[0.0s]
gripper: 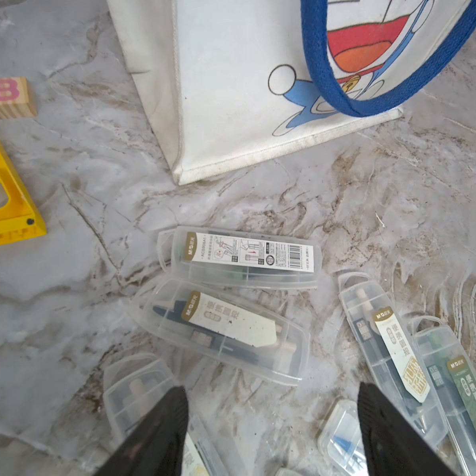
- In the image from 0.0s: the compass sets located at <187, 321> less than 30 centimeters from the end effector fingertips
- yes
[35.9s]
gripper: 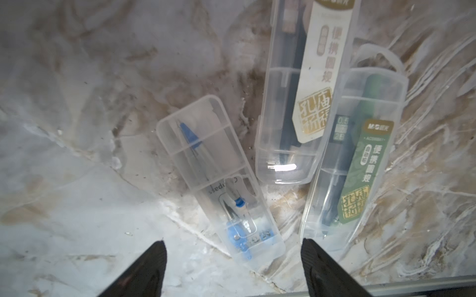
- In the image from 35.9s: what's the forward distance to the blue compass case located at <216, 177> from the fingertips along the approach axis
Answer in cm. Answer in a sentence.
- For the fingertips to be even with the blue compass case located at <216, 177>, the arm must advance 4.2 centimeters.
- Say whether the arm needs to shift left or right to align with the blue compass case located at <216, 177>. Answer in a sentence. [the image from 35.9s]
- To bring the tool in line with the blue compass case located at <216, 177>, nudge it left.
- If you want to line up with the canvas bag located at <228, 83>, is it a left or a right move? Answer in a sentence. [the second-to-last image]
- To grasp the canvas bag located at <228, 83>, the jaws have to slide left.
